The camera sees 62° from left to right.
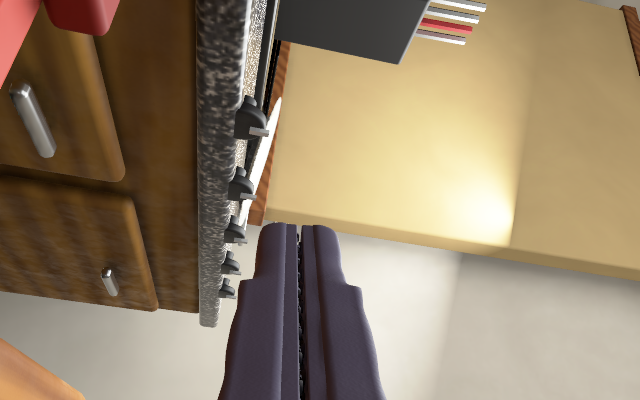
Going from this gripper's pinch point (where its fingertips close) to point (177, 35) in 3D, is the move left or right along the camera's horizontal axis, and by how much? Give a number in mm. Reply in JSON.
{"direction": "left", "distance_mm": 105}

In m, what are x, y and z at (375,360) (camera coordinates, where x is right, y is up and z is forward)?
(0.011, -0.031, 0.103)

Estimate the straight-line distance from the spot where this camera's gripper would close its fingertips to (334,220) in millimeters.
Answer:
1308

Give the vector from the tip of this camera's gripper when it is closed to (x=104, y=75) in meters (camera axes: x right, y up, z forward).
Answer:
(-0.183, 0.125, 0.301)

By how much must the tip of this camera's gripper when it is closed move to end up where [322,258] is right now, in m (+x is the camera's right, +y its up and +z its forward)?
(0.008, 0.000, -0.025)

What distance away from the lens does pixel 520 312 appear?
1645 millimetres

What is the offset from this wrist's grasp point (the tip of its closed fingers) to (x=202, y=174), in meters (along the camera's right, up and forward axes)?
(-0.119, 0.042, 0.401)

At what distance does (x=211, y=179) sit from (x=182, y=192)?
0.302 feet

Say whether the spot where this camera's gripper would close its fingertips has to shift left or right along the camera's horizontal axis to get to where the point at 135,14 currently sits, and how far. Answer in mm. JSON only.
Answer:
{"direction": "left", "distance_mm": 132}

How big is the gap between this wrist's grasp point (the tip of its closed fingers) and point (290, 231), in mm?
11

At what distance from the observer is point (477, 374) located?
1528 millimetres

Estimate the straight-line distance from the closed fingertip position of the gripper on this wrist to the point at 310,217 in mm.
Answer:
1304

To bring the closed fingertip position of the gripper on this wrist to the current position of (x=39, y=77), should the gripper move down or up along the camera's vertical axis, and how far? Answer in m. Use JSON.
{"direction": "up", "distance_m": 0.116}

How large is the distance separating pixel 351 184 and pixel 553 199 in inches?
25.33

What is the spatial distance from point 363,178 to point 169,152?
1.010 m

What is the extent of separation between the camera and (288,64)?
5.509ft

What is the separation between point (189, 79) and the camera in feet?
1.522

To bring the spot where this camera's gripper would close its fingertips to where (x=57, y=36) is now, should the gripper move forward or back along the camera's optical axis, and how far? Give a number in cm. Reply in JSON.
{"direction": "forward", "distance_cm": 22.7}

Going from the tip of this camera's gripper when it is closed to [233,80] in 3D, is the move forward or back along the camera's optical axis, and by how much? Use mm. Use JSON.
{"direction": "forward", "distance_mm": 262}

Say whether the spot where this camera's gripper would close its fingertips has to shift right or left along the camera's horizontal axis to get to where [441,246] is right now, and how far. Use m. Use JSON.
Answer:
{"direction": "right", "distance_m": 0.365}
